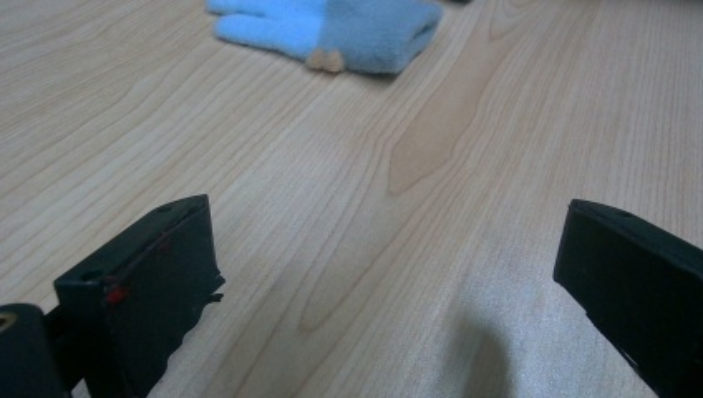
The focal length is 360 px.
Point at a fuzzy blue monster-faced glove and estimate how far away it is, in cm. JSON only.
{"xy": [355, 35], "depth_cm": 17.1}
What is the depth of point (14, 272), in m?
0.11
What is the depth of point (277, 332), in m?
0.11
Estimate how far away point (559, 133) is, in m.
0.16
